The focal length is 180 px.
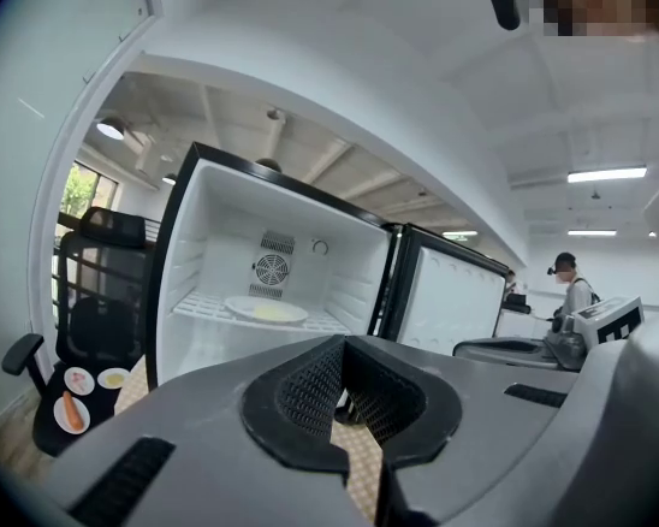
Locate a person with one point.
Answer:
(570, 288)

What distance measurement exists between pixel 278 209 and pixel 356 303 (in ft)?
0.874

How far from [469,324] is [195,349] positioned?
696mm

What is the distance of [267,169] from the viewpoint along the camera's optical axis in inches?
9.92

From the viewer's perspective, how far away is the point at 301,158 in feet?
12.046

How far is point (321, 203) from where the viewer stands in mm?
298

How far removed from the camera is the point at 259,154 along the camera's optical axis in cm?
320.5

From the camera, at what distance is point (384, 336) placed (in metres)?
0.338

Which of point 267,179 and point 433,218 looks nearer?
point 267,179

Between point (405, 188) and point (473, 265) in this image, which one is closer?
point (473, 265)

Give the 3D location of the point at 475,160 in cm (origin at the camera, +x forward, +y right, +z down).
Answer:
(179.7, 196.9, -135.7)

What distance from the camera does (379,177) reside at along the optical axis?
3.573 meters

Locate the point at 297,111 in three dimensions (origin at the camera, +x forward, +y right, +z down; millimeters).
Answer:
(1065, -248, -1104)

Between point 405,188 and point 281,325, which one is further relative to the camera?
point 405,188

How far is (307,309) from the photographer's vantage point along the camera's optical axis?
51.1 cm

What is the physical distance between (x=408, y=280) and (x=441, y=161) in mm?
1911

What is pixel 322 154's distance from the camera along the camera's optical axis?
3426mm

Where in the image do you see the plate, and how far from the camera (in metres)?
[265, 309], 0.361 metres

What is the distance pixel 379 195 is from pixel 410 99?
9.250 feet
